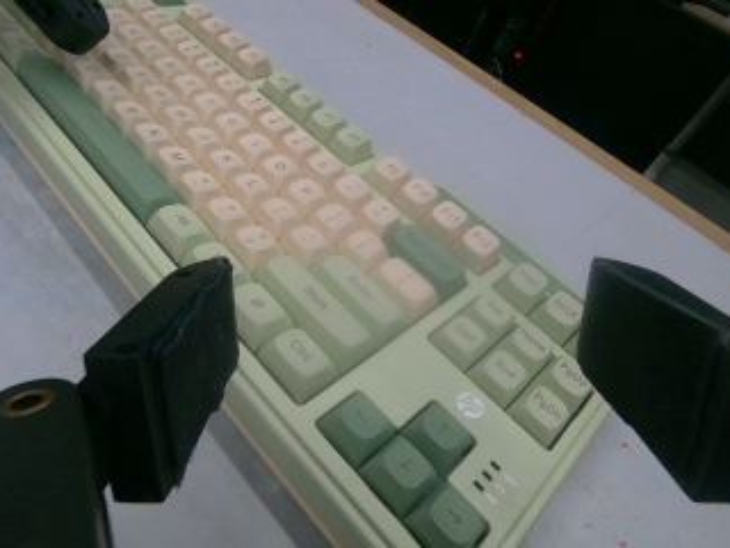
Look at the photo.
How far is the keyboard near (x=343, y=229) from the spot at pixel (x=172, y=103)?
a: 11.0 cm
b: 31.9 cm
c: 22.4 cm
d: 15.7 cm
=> a
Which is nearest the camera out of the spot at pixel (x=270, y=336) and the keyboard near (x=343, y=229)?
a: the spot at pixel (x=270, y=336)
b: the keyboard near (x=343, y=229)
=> a
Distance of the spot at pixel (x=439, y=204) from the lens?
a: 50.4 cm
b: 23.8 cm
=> b
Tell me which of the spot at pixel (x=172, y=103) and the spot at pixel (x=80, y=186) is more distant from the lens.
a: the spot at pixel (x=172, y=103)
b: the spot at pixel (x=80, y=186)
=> a
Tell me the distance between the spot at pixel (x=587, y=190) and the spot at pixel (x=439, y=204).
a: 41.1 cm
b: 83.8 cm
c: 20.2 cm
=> c
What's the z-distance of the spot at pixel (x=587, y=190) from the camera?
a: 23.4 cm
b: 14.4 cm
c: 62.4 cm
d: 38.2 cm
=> d
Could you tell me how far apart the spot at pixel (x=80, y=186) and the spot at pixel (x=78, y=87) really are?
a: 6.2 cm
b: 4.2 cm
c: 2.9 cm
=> a
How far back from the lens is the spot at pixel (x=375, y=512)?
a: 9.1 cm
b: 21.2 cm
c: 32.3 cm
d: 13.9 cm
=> d
